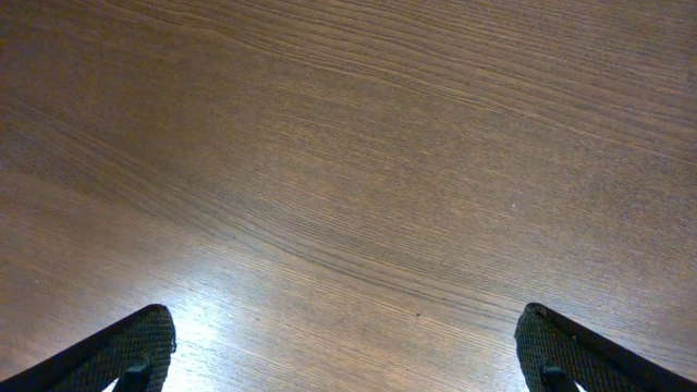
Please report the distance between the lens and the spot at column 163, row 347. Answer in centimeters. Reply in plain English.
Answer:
9.1cm from the camera.
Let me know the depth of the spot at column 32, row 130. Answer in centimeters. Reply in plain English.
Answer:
Looks like 35.3cm.
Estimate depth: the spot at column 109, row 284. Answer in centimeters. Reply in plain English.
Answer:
It's about 35.9cm away.
